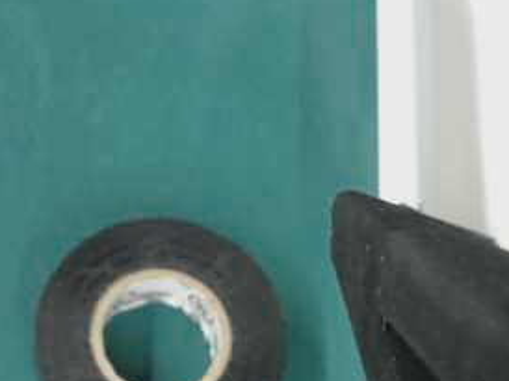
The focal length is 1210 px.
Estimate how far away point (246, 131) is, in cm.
35.2
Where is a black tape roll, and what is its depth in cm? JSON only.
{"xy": [177, 264], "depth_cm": 32.0}
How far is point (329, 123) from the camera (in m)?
0.355
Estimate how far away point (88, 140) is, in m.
0.347
